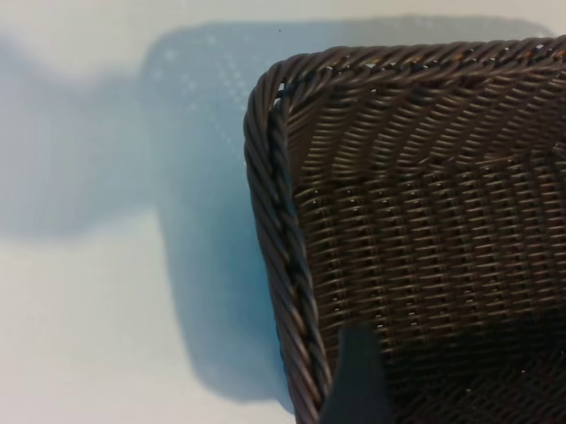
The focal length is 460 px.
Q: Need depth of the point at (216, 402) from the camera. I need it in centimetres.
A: 19.9 cm
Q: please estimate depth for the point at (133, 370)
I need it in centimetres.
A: 18.9 cm
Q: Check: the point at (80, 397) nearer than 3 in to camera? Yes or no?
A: No
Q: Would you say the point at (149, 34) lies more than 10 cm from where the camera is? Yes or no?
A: Yes
